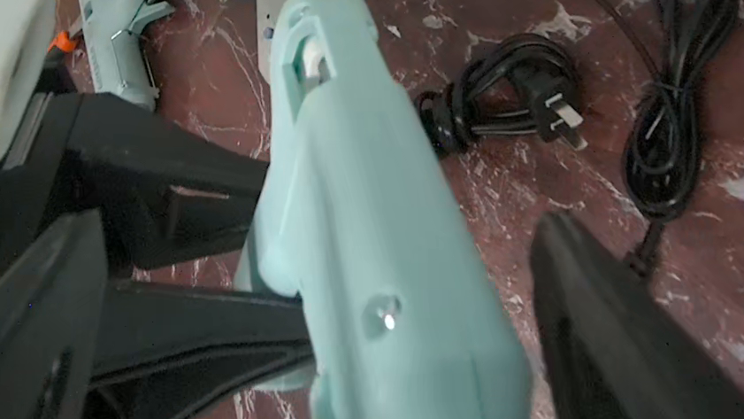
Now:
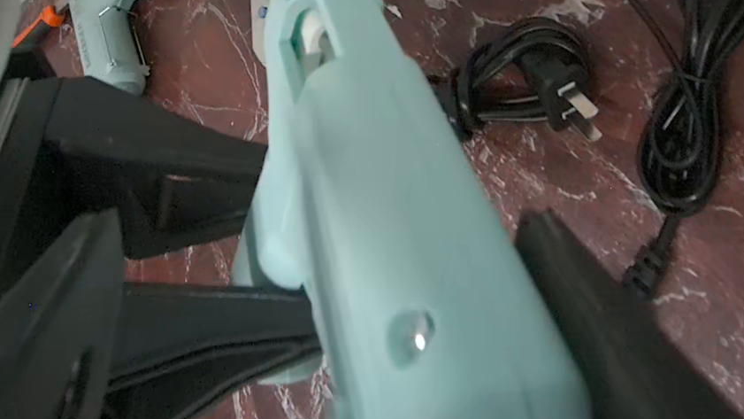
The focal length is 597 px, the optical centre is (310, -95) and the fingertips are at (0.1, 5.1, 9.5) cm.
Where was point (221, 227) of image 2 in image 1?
[225, 240]
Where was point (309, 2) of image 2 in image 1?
[309, 29]
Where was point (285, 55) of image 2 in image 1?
[287, 78]
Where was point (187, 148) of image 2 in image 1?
[196, 162]
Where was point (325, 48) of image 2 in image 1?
[323, 71]
